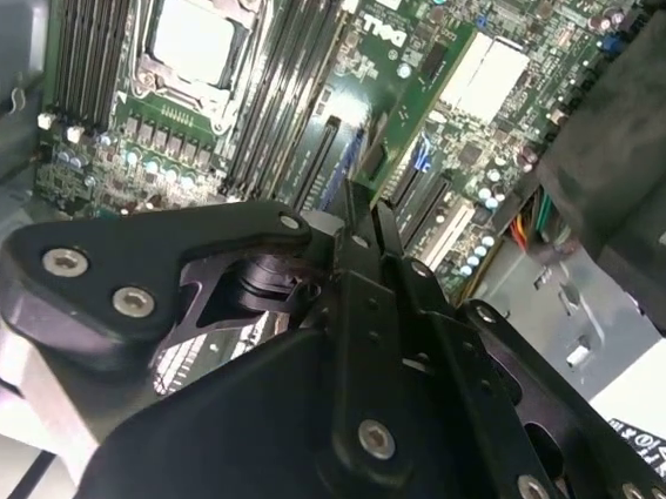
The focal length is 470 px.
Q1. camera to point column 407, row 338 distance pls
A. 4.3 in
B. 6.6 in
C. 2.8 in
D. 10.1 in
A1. A.

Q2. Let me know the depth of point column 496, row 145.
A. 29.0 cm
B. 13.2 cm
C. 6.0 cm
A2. A.

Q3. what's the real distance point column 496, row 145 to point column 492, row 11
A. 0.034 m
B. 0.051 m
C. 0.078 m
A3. C.

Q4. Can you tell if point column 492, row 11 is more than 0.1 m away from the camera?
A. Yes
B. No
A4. A.

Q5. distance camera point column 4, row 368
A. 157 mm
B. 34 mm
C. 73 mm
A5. C.

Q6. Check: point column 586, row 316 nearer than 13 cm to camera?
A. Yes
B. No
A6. B.

